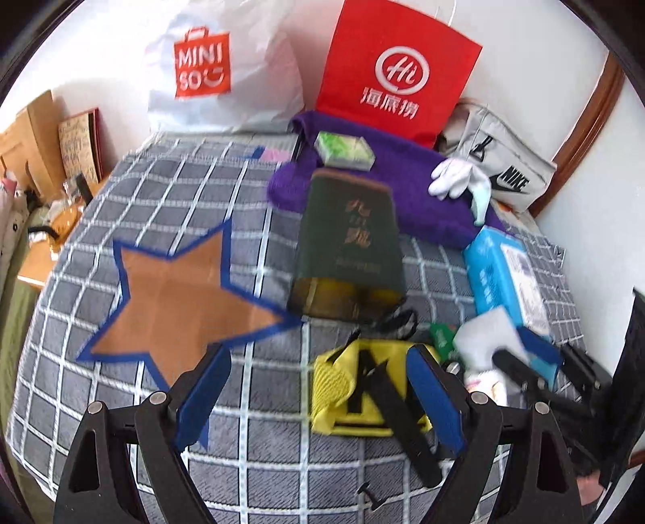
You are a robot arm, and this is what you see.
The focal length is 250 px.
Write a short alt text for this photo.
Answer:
Robot grippers with blue pads reach over a checked cloth holding bags, a dark box, a star shape and other household items.
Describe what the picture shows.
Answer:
A wide-angle view looks over a surface covered in a grey and white grid-patterned cloth, with assorted objects spread on it and black gripper arms in the foreground.
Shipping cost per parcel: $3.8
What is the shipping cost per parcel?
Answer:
$3.8
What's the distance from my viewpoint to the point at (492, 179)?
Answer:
0.387 metres or so.
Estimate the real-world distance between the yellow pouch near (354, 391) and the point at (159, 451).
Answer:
Just about 0.140 metres.
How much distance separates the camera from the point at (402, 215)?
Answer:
I'd say 0.253 metres.
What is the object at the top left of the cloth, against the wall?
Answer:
A white Miniso shopping bag
